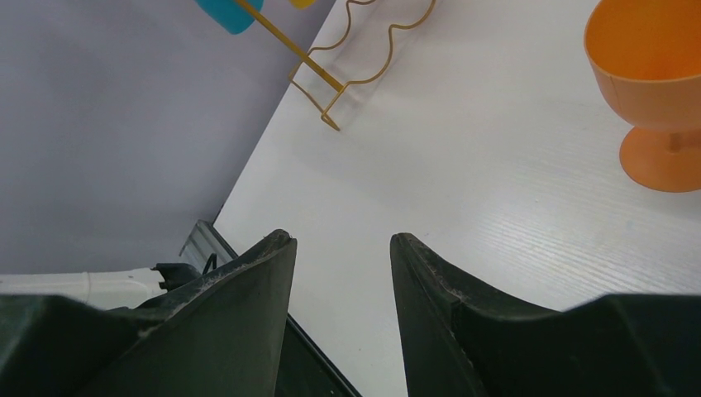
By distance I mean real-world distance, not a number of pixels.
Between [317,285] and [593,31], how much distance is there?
1.355 feet

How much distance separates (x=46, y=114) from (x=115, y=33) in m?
0.170

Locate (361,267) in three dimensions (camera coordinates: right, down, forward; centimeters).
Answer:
(1.8, 9.2, 46.4)

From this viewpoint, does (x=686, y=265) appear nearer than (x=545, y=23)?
Yes

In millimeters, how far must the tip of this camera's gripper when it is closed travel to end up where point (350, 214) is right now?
359

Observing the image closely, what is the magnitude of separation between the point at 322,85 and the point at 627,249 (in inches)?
20.70

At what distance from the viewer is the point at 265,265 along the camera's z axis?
0.339 ft

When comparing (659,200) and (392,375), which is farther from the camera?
(392,375)

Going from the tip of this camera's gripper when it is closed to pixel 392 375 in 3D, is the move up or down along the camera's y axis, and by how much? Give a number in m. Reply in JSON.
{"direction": "down", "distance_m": 0.176}

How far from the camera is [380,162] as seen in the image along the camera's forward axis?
1.657 ft

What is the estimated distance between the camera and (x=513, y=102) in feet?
1.327

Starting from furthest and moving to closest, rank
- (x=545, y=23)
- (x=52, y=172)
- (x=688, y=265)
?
(x=52, y=172), (x=545, y=23), (x=688, y=265)

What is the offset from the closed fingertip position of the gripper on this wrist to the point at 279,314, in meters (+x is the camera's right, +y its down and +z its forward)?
(-0.021, 0.022, -0.027)

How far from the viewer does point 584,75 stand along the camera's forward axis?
36.5 centimetres

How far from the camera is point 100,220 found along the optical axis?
66.2cm

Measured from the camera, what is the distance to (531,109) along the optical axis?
1.276 feet

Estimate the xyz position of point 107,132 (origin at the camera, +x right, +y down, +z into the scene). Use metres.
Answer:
(-0.423, -0.113, 0.621)

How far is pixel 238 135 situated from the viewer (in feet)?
2.523

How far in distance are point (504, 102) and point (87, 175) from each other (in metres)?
0.682

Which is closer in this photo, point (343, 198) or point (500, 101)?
point (500, 101)

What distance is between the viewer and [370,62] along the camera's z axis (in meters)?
0.594

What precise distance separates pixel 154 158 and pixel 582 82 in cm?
69.4

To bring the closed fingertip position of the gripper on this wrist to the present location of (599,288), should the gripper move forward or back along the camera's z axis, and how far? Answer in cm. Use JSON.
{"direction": "forward", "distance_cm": 14.7}

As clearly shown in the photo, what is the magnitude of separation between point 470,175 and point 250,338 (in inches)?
14.40

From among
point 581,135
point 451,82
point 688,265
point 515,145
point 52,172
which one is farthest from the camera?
point 52,172

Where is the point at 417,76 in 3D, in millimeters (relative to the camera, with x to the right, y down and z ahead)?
(100, -174, 516)

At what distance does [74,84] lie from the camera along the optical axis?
57.1 centimetres
